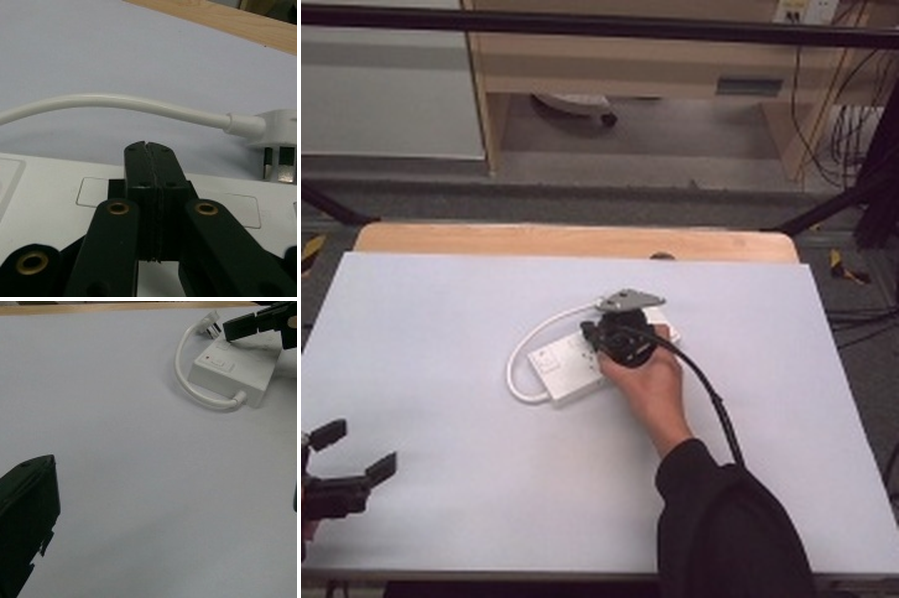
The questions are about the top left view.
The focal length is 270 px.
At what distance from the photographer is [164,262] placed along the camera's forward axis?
0.083 m

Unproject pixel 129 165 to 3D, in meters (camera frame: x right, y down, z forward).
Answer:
(-0.007, 0.006, 0.093)

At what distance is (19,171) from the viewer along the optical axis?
11.7 centimetres

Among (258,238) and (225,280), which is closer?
(225,280)

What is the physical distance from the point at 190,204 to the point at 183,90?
133 mm

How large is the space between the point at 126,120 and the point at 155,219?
0.340ft

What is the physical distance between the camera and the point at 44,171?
0.118 metres

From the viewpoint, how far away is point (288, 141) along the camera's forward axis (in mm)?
127

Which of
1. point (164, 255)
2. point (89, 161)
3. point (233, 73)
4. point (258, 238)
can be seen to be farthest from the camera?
point (233, 73)

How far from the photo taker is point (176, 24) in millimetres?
256

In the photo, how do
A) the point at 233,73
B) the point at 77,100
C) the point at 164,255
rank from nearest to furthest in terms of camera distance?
the point at 164,255 → the point at 77,100 → the point at 233,73

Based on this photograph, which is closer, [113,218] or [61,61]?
[113,218]

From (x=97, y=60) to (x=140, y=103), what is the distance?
0.108 m

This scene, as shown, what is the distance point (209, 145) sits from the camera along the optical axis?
164 mm

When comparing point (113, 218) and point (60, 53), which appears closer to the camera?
point (113, 218)

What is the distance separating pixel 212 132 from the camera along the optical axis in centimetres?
17.0

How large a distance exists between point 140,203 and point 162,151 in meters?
0.032

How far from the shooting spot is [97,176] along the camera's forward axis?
0.118 meters

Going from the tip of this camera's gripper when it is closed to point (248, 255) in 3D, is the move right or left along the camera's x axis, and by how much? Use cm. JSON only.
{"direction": "right", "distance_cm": 2.2}

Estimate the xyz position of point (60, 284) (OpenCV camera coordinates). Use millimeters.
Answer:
(-19, 29, 55)

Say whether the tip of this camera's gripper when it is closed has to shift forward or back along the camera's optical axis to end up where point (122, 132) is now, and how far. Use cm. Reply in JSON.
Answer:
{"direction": "forward", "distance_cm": 5.6}

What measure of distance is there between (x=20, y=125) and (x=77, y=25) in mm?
134

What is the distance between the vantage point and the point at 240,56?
22.2 cm

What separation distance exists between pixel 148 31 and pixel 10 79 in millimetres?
129

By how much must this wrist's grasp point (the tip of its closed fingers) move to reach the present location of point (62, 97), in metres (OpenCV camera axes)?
(-0.041, -0.034, 0.019)

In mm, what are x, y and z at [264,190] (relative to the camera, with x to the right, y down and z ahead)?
(48, 17, 117)

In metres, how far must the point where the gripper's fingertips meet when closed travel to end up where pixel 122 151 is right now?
0.049
